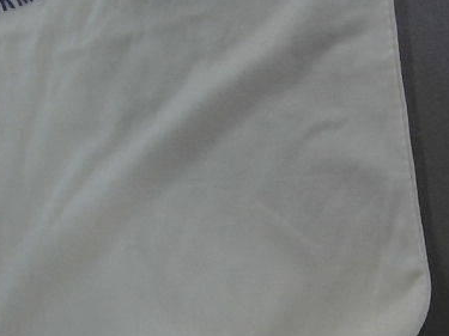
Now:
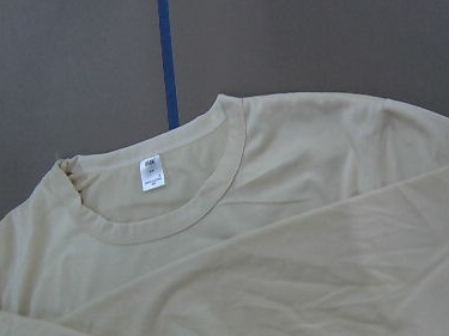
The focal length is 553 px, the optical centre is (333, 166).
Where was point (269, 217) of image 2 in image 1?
out of view
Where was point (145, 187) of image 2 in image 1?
out of view
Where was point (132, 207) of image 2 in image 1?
out of view
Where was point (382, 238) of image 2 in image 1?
out of view
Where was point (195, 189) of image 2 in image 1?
out of view
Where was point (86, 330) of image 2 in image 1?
out of view
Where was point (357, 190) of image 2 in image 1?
out of view
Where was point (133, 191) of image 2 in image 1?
out of view
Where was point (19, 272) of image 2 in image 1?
out of view
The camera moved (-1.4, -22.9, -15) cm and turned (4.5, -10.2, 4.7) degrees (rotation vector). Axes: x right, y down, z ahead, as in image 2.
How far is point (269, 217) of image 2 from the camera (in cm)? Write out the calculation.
Match in image 1: out of view, so can't triangulate
Depth ≈ 40.8 cm
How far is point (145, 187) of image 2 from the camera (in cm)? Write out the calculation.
Match in image 1: out of view, so can't triangulate
Depth ≈ 45.1 cm
